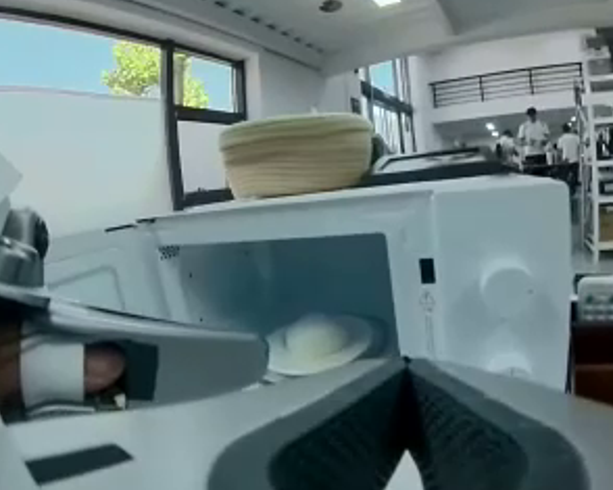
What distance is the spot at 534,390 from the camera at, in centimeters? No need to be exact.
7 cm.
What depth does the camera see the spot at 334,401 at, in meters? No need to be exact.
0.08 m.
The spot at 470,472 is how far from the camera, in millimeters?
68 mm.
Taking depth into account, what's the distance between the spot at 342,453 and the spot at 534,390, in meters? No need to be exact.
0.06 m.
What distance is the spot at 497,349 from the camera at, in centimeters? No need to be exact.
20 cm.
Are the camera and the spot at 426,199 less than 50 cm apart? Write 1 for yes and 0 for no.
1
